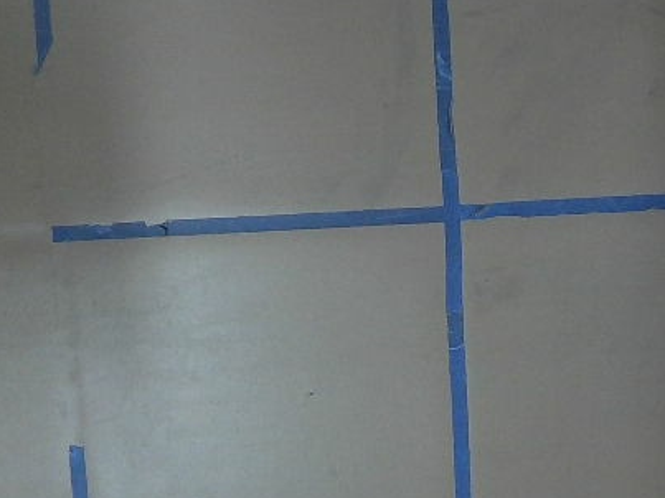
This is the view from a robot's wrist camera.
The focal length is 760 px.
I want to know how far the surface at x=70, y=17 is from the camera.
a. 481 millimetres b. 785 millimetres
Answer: a
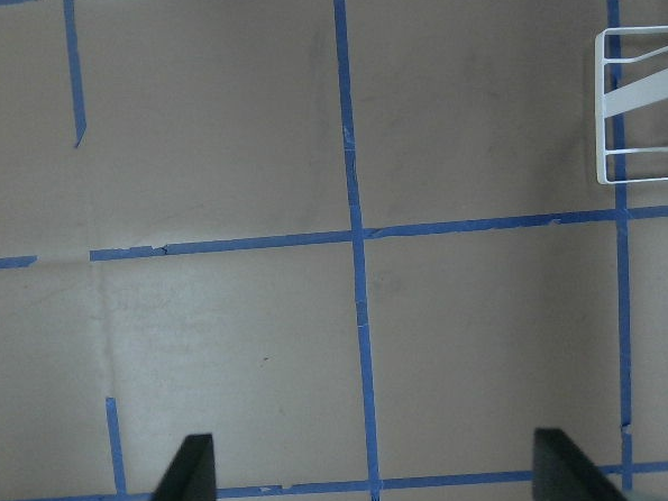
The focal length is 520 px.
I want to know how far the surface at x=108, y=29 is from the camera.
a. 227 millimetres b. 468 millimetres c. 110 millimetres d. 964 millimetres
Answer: b
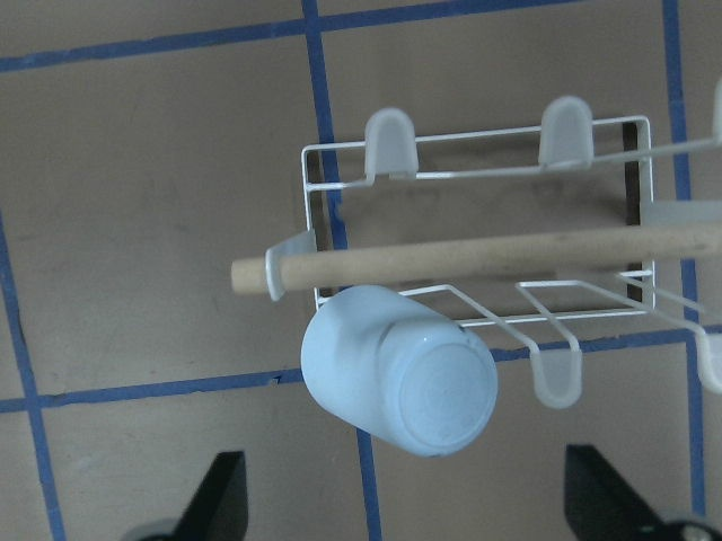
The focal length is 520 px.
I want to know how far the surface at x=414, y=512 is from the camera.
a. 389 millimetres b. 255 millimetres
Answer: a
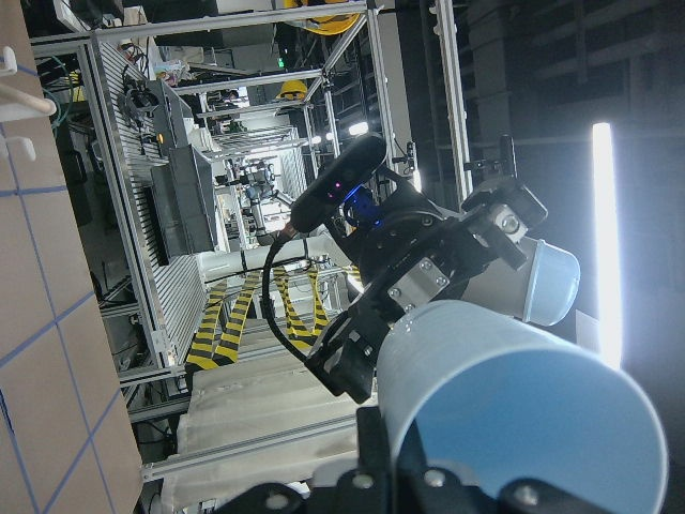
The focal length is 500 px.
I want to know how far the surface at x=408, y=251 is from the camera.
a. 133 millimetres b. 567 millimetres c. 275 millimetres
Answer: c
